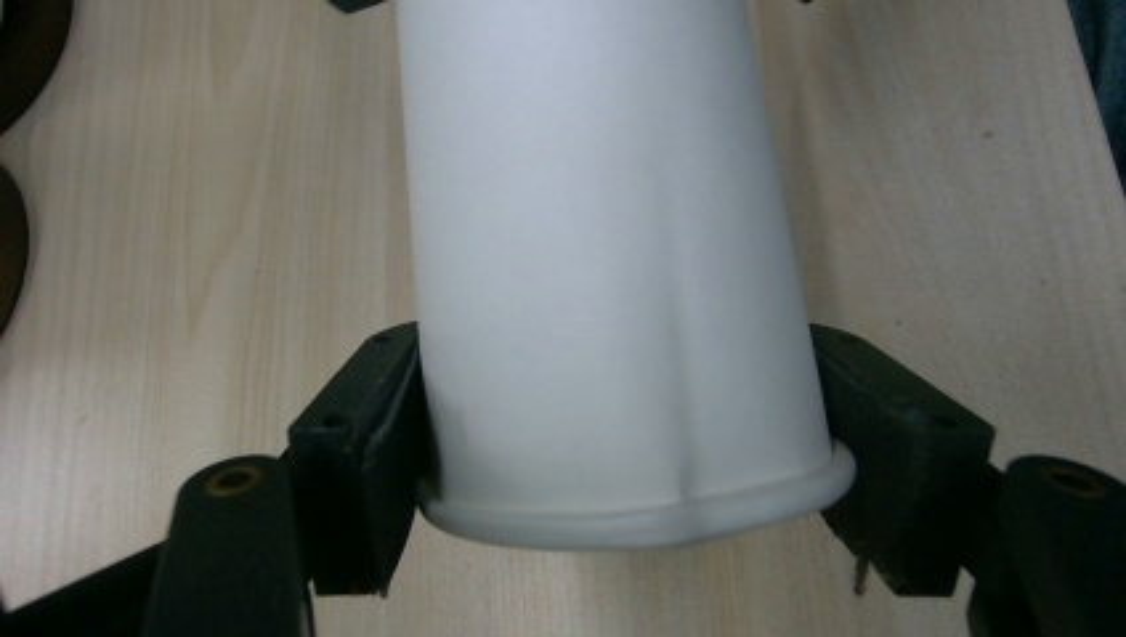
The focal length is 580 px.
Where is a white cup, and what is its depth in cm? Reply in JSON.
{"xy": [622, 391], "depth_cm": 6.1}
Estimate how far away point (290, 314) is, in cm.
17.7
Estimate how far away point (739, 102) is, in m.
0.07
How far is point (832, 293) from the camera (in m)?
0.14
